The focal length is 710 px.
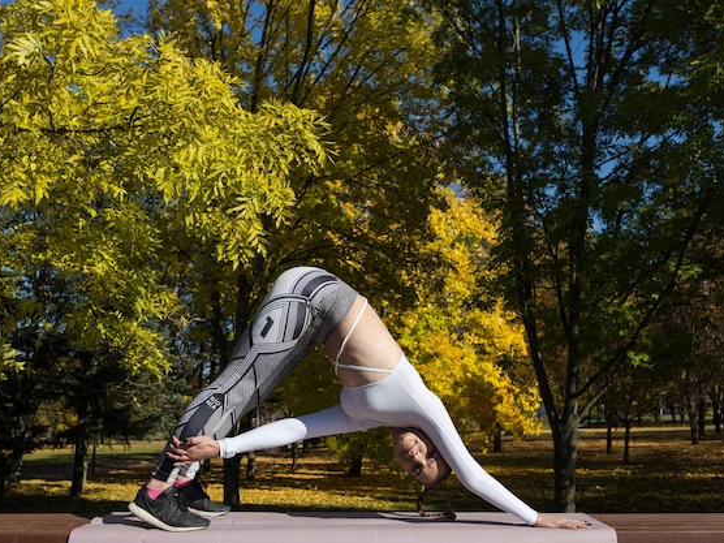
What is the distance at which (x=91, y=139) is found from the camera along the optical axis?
6489mm

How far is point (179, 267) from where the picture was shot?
11379mm

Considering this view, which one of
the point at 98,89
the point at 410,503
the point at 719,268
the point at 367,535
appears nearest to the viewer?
the point at 367,535

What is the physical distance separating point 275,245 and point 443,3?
4.42m

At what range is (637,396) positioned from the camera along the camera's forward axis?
24.0 m

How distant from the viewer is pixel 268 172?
268 inches

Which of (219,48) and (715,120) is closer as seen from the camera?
(715,120)

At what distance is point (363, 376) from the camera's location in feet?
10.9

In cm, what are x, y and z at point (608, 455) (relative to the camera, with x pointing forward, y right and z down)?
(2577, 895, 666)

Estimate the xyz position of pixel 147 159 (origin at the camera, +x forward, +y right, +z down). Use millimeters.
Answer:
(5506, -1682, -879)

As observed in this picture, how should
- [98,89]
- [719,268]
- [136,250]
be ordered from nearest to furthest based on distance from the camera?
[98,89], [136,250], [719,268]

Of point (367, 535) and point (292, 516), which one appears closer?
point (367, 535)

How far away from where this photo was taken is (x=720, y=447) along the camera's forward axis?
27.6 metres

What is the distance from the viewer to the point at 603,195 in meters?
8.59

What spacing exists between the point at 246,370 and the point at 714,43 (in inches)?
323

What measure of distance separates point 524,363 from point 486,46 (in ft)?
35.3

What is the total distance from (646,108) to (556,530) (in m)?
6.35

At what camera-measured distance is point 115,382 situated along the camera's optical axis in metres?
15.9

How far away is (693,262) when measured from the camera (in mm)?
9601

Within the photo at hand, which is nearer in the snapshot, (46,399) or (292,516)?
(292,516)

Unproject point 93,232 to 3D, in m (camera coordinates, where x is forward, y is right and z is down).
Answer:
(7.09, -2.72, -0.40)

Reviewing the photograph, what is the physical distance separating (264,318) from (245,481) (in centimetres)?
1734

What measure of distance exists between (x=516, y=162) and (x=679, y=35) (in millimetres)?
2613
